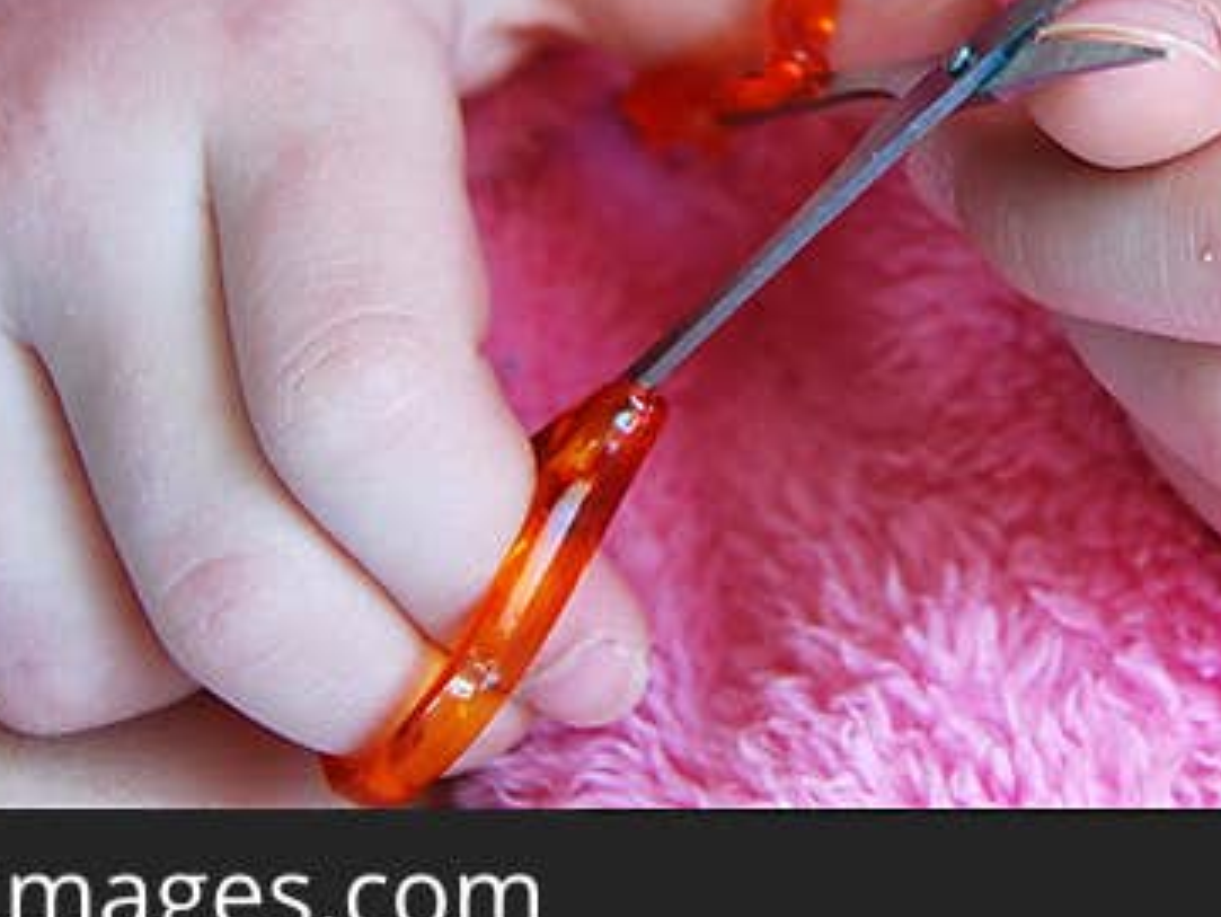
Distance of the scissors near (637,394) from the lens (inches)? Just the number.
10.4
